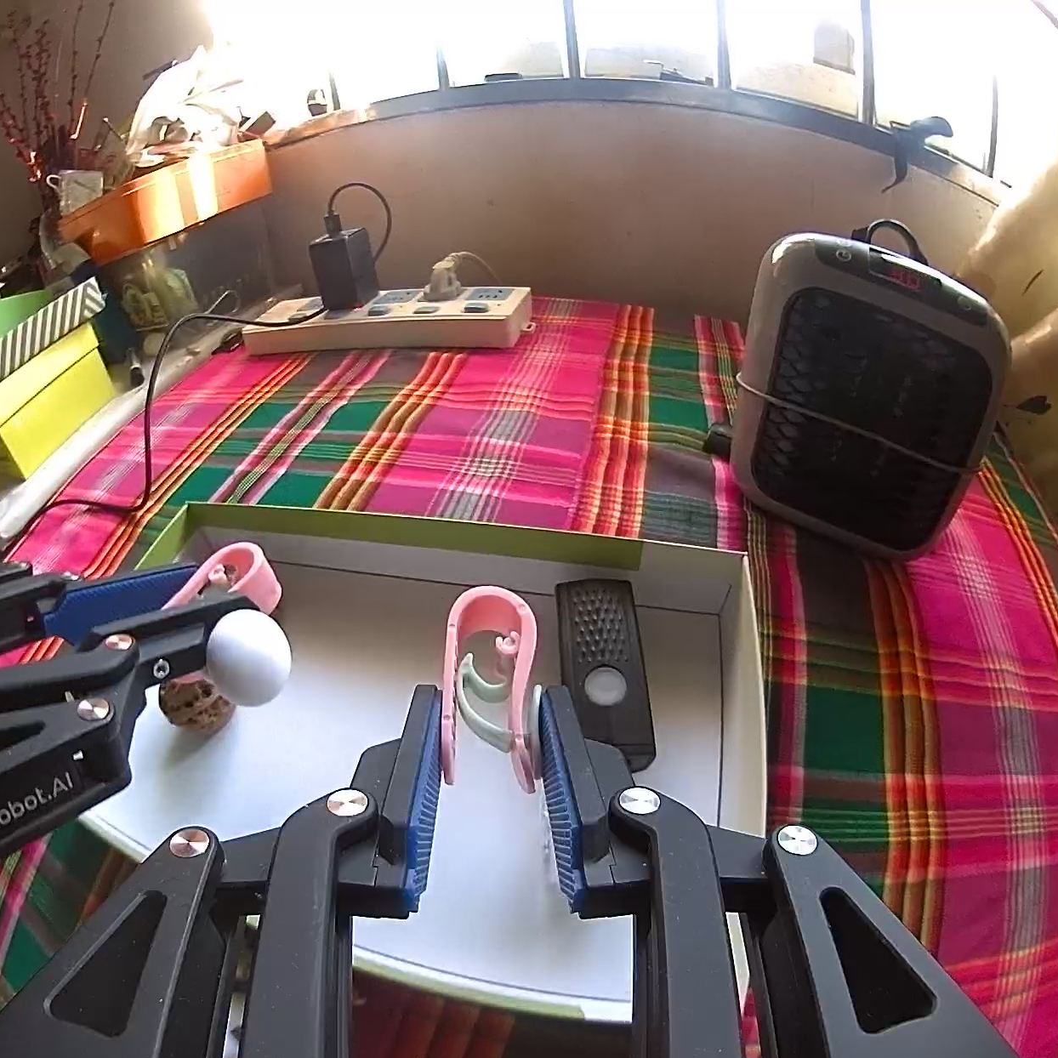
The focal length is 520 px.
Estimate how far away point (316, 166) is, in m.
0.45
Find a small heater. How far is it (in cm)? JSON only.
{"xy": [873, 370], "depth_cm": 14.6}
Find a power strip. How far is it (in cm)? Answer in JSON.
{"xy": [481, 316], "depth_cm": 34.8}
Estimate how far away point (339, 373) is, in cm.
36.4
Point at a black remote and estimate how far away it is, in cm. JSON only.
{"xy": [600, 631], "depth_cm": 16.5}
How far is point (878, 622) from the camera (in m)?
0.18
